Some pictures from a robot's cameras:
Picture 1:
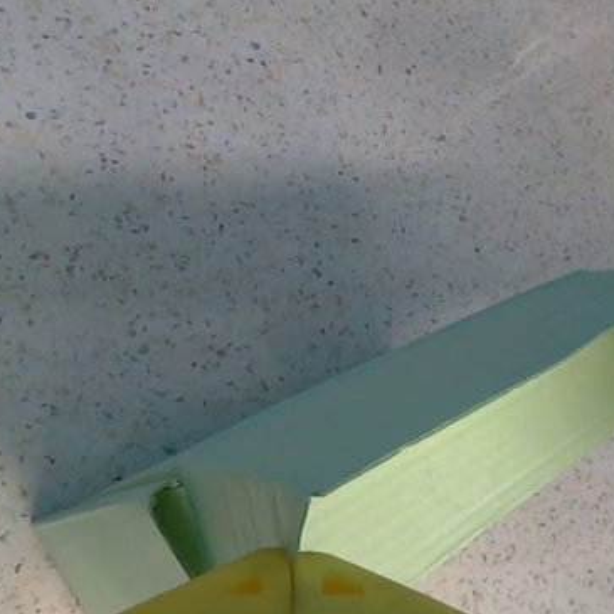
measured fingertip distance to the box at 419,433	46 mm.
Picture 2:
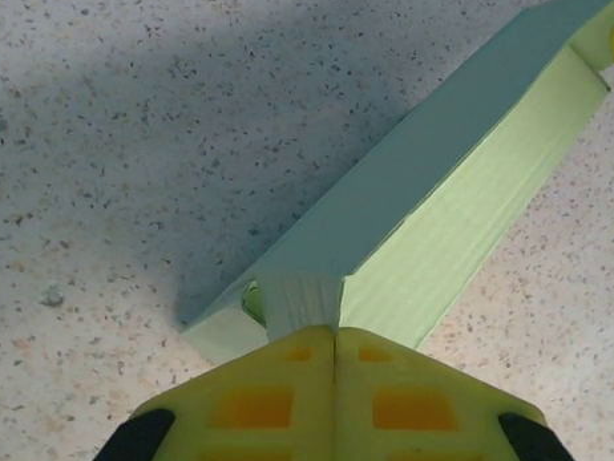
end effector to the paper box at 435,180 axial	54 mm.
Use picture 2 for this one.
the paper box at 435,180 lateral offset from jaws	Right 26 mm.
